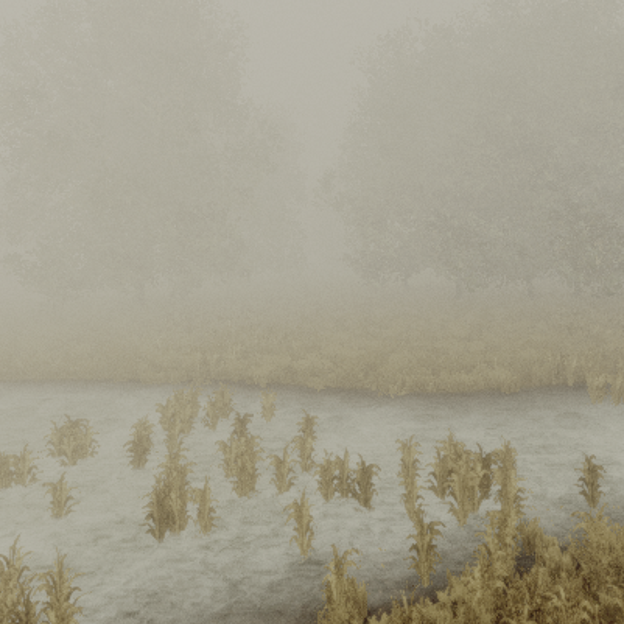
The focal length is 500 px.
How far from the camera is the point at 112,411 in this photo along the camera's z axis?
1287 centimetres

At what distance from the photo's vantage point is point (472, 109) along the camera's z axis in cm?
2524

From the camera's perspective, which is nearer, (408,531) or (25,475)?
(408,531)

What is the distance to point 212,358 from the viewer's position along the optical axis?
15.0 metres

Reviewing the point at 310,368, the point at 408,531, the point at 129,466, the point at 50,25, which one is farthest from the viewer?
the point at 50,25

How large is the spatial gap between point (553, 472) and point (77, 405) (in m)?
11.0

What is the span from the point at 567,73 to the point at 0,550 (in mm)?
28981

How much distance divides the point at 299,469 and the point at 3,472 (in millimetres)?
4703

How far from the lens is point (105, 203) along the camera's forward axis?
24937mm

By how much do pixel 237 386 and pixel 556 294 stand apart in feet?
68.2

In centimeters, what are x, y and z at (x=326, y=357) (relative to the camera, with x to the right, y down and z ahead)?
(50, 127, 1547)

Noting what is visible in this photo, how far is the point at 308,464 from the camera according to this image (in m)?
8.73

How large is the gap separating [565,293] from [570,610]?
26.3 m

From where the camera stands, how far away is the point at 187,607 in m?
6.03

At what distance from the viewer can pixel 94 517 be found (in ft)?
27.2

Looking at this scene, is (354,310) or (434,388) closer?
(434,388)

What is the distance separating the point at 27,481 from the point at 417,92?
25.4 m

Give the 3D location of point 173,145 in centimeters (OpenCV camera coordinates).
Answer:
(-708, -874, 2571)

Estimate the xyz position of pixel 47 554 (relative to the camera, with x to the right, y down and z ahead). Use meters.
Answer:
(-3.37, 3.07, 7.43)

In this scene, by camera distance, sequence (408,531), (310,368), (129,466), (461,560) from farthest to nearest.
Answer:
(310,368) → (129,466) → (408,531) → (461,560)

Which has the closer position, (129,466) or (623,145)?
(129,466)

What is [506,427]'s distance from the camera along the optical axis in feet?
34.1

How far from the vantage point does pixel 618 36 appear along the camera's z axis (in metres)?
20.9
